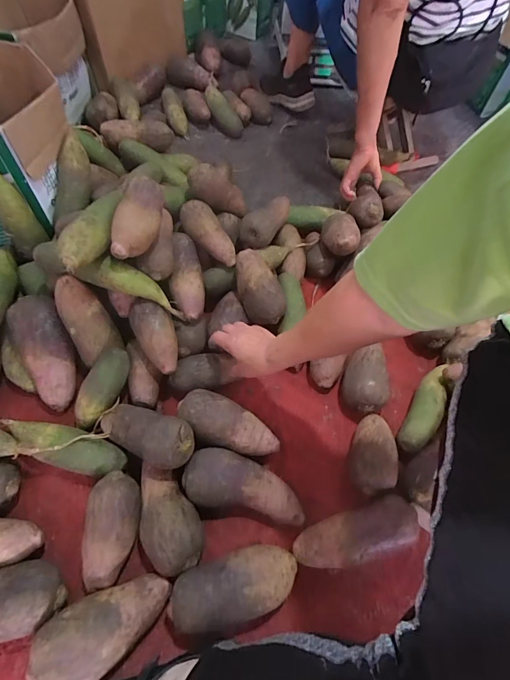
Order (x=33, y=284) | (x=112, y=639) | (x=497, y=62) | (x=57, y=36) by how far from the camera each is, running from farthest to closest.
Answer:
(x=497, y=62), (x=57, y=36), (x=33, y=284), (x=112, y=639)

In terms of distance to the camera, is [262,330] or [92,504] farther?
[262,330]

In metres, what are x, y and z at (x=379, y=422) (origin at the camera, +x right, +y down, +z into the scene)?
(0.204, 0.134, 0.584)

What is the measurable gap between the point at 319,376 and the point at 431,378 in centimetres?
20.1

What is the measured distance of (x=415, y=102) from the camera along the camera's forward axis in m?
0.804

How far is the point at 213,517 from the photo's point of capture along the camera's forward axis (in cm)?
53.0

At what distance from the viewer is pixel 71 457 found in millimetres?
520

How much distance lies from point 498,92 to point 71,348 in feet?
4.810

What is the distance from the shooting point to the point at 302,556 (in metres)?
0.484

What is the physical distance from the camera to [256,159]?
98.6 cm

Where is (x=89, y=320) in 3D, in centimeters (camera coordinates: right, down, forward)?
(-26.7, -3.1, 57.6)

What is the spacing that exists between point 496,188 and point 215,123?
3.457ft

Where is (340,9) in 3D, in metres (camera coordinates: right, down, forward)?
(0.190, -0.729, 0.791)

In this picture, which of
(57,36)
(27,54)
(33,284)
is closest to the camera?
(33,284)

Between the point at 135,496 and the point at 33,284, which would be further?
the point at 33,284

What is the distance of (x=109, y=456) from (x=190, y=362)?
0.192 metres

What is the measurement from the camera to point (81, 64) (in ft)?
3.061

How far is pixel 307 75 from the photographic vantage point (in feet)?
3.854

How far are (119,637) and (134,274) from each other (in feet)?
1.567

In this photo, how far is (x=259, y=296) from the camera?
617 millimetres

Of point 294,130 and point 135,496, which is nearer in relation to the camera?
point 135,496

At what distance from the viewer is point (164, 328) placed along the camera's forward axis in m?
0.580

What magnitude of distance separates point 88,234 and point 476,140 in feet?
1.563
